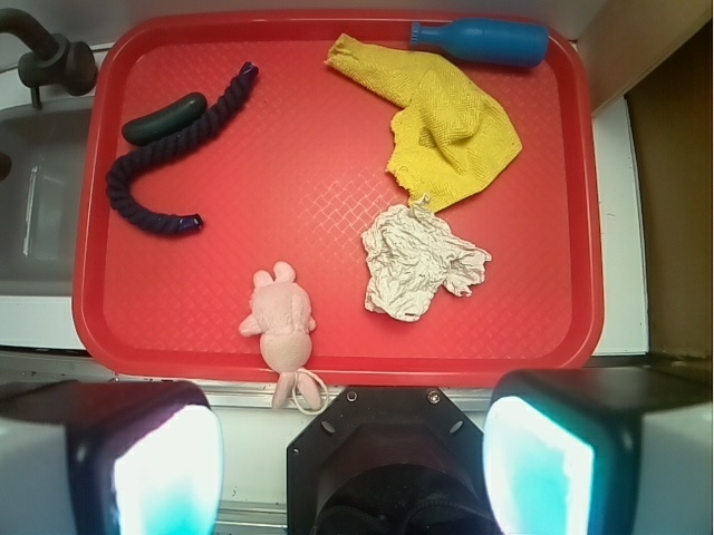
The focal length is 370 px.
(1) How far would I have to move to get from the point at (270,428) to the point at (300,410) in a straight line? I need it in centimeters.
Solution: Roughly 3.0 centimeters.
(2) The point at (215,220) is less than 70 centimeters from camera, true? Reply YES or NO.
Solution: YES
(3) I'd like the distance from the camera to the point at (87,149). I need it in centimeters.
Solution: Estimated at 29.2 centimeters.
